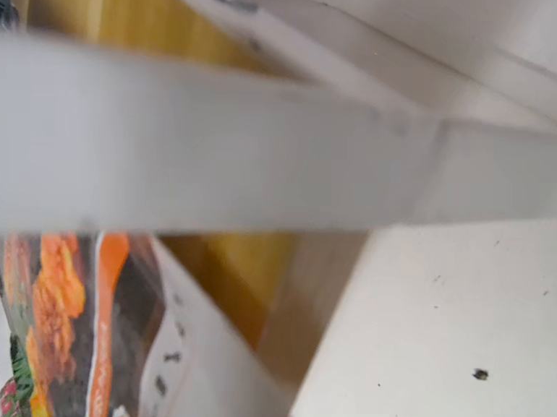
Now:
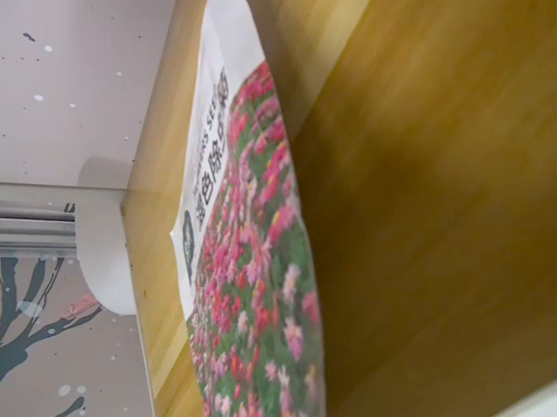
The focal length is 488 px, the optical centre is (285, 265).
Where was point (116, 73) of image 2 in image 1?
hidden
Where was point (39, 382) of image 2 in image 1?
out of view
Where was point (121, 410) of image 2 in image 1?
out of view
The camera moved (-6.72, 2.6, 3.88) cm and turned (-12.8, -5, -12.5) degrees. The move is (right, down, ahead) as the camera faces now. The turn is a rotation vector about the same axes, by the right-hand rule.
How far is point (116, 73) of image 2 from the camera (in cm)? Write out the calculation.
Same point in image 1: hidden, so can't triangulate
Depth ≈ 53.0 cm
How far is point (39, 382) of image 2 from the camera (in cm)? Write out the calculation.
Same point in image 1: out of view, so can't triangulate
Depth ≈ 62.9 cm
